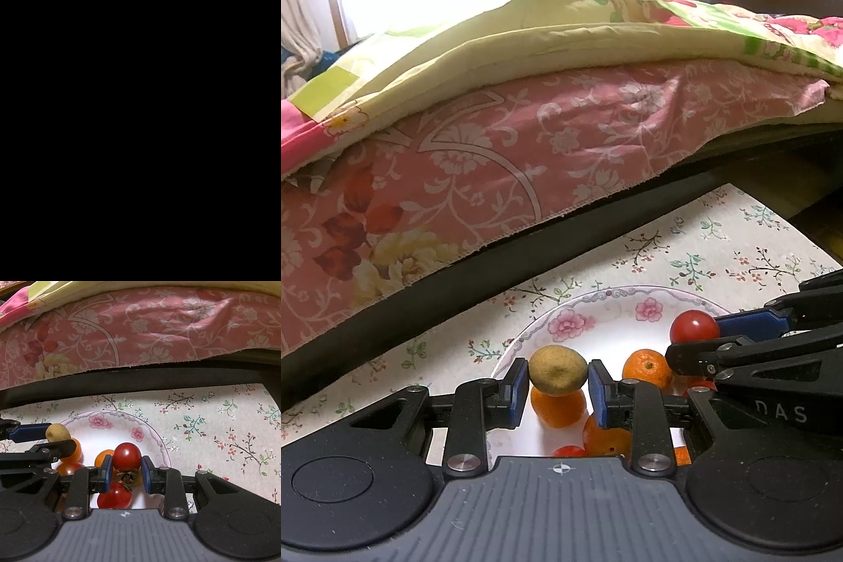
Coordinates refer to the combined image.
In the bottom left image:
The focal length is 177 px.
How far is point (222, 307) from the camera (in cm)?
16.3
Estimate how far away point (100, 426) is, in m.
0.23
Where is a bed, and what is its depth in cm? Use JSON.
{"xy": [147, 382], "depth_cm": 25.9}
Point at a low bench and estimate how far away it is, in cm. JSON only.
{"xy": [229, 425], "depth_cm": 19.6}
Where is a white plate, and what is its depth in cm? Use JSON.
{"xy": [99, 425], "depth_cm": 22.6}
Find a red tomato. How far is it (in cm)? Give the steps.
Position in the image: (127, 456)
Edge pixels: (112, 457), (141, 457)
Span in pixels = 141 − 112 = 29 px
True span ≈ 2.2 cm
Distance from the camera = focal length × true span / span in pixels = 177 × 2.2 / 29 = 13.4 cm
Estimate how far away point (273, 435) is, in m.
0.17
